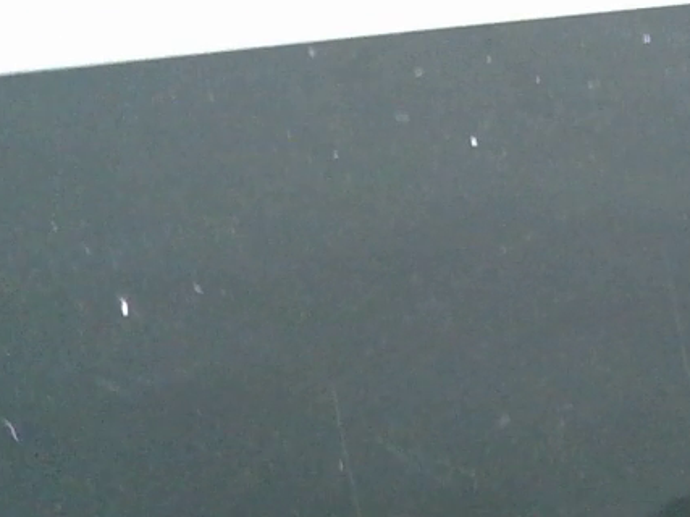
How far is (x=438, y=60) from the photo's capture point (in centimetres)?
40.1

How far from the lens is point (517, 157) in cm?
33.1

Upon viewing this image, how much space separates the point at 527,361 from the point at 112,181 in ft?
0.669

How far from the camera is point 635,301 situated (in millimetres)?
259

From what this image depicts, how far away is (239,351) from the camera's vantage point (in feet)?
0.855

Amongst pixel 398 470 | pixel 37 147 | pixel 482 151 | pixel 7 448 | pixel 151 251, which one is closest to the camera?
pixel 398 470

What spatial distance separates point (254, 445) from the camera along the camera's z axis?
0.760 feet

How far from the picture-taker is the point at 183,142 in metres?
0.358

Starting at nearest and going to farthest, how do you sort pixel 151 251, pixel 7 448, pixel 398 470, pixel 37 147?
pixel 398 470 → pixel 7 448 → pixel 151 251 → pixel 37 147

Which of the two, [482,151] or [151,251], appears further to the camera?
[482,151]

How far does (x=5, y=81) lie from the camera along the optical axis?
41.0 cm

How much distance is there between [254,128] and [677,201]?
0.206m

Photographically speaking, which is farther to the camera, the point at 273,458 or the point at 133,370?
the point at 133,370

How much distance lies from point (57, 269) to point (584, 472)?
21.6cm

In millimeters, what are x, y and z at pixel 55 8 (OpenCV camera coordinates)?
(-154, -135, 427)

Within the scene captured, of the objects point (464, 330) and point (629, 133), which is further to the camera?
point (629, 133)

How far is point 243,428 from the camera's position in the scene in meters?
0.237

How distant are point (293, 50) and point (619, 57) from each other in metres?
0.187

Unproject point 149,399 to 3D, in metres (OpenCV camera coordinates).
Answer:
(-0.064, 0.048, 0.250)

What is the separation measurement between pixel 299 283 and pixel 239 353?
0.126 ft

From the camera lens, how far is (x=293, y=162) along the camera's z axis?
340mm

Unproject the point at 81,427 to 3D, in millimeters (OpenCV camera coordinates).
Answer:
(-84, 56, 244)

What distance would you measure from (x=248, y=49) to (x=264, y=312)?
205 mm
